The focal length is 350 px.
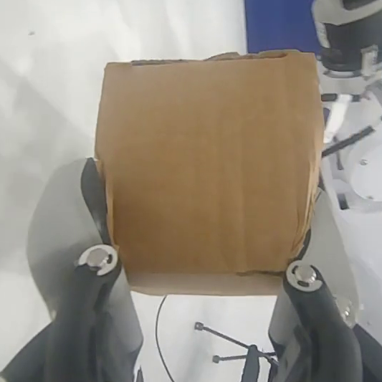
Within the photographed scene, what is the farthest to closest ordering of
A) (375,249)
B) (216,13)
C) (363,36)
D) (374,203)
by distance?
(216,13)
(375,249)
(374,203)
(363,36)

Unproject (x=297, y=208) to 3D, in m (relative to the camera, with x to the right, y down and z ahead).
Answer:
(0.034, 0.006, 0.109)

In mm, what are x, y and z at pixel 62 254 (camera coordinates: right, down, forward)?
(-36, 18, 98)

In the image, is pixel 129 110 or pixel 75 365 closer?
pixel 75 365

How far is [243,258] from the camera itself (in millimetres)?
109

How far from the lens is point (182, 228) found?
112 millimetres

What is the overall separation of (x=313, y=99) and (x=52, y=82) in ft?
0.490

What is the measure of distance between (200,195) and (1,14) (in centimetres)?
13.7

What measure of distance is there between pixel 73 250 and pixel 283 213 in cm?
6.4

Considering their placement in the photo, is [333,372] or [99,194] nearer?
[333,372]

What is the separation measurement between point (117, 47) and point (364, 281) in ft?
1.243

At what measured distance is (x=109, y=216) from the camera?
0.110 m

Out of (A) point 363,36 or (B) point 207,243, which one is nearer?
(B) point 207,243

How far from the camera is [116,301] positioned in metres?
0.090

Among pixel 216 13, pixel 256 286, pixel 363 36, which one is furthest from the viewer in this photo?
pixel 216 13

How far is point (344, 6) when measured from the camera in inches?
8.18

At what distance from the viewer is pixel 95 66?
0.231 metres

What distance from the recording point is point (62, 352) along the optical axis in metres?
0.072

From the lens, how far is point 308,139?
11.1cm

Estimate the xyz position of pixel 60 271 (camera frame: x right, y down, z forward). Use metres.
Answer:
(-0.036, 0.022, 0.097)

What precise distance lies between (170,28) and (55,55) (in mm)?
158

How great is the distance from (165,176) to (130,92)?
0.112 feet

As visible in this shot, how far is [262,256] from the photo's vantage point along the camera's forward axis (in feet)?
0.353
